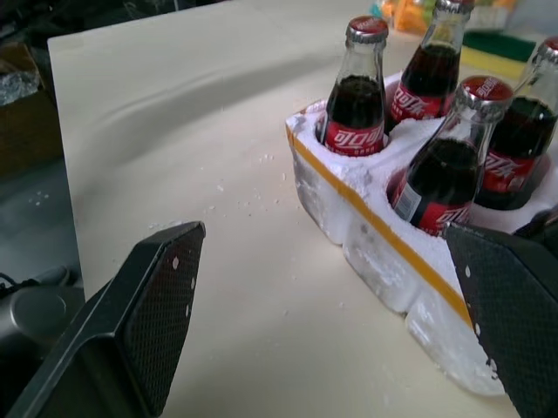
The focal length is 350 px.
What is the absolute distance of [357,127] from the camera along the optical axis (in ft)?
0.869

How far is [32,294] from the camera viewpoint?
428mm

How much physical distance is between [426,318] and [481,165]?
111mm

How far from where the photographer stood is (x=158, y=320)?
68mm

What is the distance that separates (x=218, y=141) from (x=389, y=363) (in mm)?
317

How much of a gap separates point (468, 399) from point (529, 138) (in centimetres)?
19.3

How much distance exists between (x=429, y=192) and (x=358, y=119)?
8.0 centimetres

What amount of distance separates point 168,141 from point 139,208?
11.1 centimetres

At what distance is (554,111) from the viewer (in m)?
0.230

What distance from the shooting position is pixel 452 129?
0.640 ft

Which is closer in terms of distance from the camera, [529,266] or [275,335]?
[529,266]

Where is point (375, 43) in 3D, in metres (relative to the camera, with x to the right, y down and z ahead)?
(0.067, -0.111, 0.229)

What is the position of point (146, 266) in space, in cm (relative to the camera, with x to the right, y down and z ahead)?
(-2.6, 1.1, 6.8)

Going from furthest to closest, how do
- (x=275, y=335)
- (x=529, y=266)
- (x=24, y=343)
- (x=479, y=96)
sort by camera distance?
1. (x=24, y=343)
2. (x=275, y=335)
3. (x=479, y=96)
4. (x=529, y=266)

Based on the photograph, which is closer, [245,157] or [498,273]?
[498,273]

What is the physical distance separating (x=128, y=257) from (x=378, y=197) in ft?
0.679

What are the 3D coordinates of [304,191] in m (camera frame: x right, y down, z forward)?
(0.028, -0.017, 0.331)

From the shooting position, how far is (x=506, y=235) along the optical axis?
0.080m

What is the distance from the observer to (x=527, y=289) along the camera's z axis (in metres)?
0.067

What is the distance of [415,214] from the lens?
232 millimetres

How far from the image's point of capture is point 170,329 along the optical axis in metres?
0.073

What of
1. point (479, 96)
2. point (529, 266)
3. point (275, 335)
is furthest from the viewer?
point (275, 335)

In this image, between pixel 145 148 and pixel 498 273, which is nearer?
pixel 498 273
